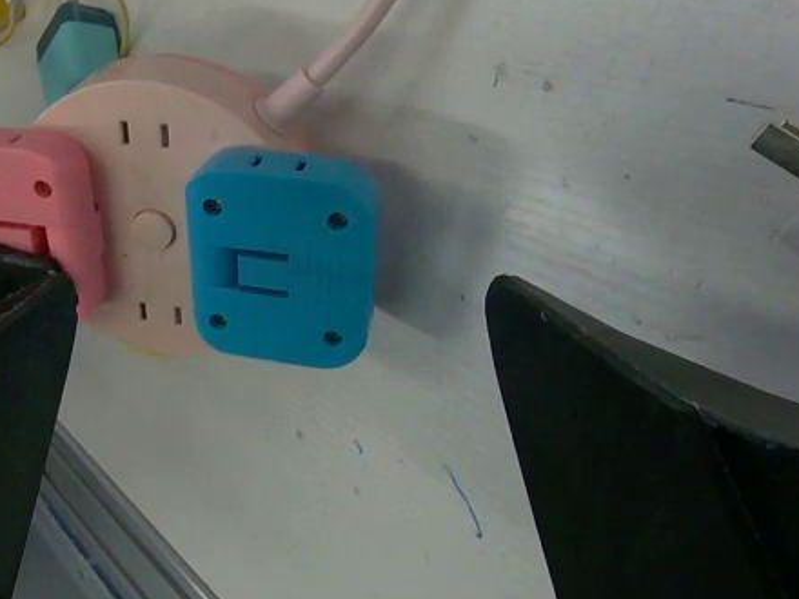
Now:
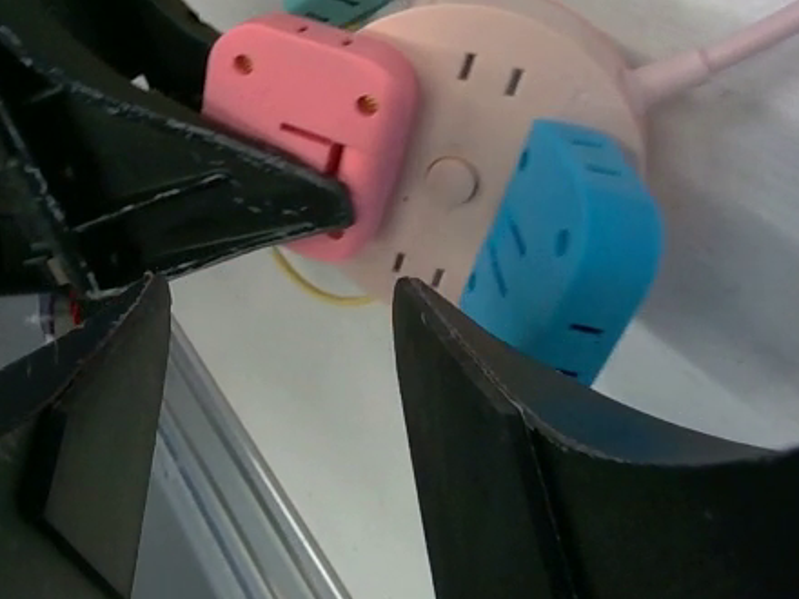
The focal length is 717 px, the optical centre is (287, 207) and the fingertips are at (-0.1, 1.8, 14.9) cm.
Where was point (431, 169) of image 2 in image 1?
[133, 225]
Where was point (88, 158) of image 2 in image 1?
out of view
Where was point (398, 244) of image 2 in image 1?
[136, 295]
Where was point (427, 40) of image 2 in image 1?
[83, 120]
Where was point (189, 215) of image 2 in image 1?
out of view
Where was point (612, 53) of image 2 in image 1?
[246, 88]
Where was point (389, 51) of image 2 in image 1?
[57, 137]
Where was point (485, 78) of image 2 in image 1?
[142, 138]
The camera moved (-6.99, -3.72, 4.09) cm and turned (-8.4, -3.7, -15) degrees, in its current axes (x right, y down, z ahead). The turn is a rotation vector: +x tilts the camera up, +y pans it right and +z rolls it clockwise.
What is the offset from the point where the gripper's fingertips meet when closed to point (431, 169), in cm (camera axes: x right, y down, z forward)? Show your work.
In image 1: (133, 225)
Lens distortion: small
Without the rotation = (133, 225) rotated by (8.4, 3.7, 15) degrees = (193, 86)
Parallax in x = 193 - 431 = -238 px
Pixels from centre = 193 - 287 = -94 px
Depth = (focal length · move right - pixels from centre · move ahead) / parallax = (717 · (-6.99) - (-94) · 4.09) / (-238) = (-5011.83 - (-384.46)) / (-238) = -4627.37 / (-238) = 19.4 cm
Right of the camera = (x - centre x) · depth / focal length = (431 - 287) · 19.4 / 717 = 3.9 cm
Down from the camera = (y - centre y) · depth / focal length = (169 - 207) · 19.4 / 717 = -1.0 cm
Offset = (right, down, depth) - fingertips = (3.9, -1.0, 19.4) - (-0.1, 1.8, 14.9) = (4.0, -2.8, 4.5) cm
Between the fingers? no
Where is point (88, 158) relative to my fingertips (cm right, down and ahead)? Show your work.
In image 1: out of view, so can't triangulate
Estimated depth ≈ 20.7 cm
Right of the camera = (x - centre x) · depth / focal length = (88 - 287) · 20.7 / 717 = -5.7 cm
Down from the camera = (y - centre y) · depth / focal length = (158 - 207) · 20.7 / 717 = -1.4 cm
Offset = (right, down, depth) - fingertips = (-5.7, -1.4, 20.7) - (-0.1, 1.8, 14.9) = (-5.6, -3.2, 5.8) cm
Between the fingers? no
